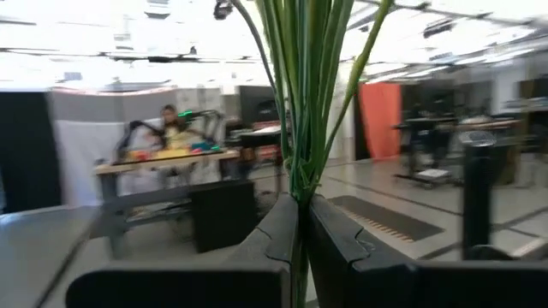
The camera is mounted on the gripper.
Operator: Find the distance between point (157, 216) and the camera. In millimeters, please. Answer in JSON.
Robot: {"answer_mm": 2653}
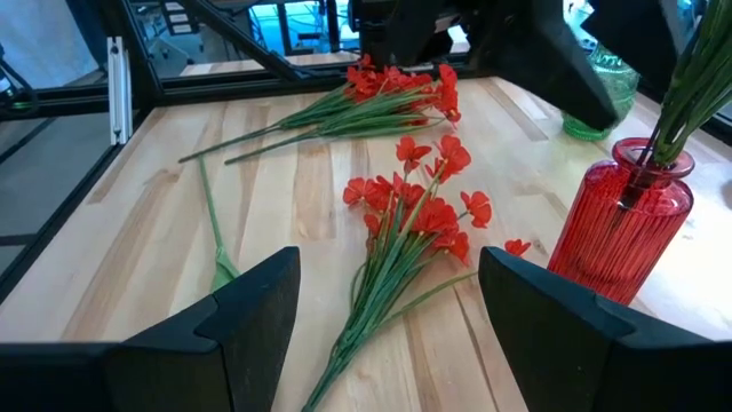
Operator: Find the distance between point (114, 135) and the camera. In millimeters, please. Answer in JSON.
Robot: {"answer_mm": 496}
